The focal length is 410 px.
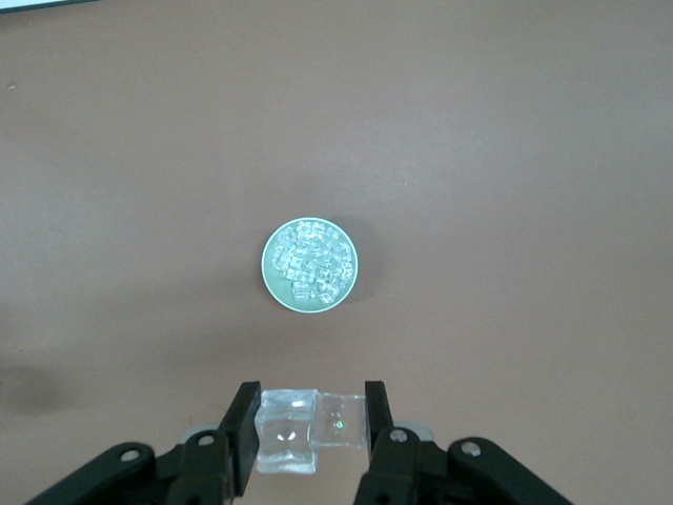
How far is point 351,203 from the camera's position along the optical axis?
0.606m

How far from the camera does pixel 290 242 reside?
57.9 centimetres

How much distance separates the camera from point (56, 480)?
2.152ft

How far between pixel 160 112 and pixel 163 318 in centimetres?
31.0

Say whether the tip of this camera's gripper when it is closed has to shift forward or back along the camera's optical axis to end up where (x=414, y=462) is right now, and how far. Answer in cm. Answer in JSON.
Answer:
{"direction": "back", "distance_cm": 5.9}

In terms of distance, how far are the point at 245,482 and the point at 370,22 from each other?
1.999 ft

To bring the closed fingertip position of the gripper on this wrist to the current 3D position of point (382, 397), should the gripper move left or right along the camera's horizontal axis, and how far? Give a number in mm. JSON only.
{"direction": "right", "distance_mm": 26}

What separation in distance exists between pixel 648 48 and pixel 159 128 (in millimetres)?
717

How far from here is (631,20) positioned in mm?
576

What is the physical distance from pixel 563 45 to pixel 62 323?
0.859 m

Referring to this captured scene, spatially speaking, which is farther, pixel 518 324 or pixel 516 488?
pixel 518 324

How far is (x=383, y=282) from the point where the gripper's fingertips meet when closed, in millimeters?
461

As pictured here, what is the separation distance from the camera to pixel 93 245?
24.23 inches

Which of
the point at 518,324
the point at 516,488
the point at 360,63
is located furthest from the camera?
the point at 518,324

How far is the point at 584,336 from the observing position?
624 millimetres

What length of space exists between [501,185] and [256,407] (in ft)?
1.812

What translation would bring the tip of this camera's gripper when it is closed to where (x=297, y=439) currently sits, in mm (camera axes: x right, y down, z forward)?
(-5, 9, -13)

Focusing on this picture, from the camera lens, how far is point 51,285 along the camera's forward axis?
2.043ft

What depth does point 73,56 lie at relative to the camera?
586 mm

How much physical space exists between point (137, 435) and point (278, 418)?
623 millimetres

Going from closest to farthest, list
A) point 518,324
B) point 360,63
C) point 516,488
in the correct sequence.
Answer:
point 516,488 < point 360,63 < point 518,324

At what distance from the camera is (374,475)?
3.71 inches

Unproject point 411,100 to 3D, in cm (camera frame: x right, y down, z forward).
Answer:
(10.6, -22.3, 59.0)

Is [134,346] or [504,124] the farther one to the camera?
[134,346]

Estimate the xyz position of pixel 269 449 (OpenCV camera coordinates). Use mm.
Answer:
(-26, 72, 150)

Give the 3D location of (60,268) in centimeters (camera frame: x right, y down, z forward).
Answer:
(-42.8, 2.2, 62.0)
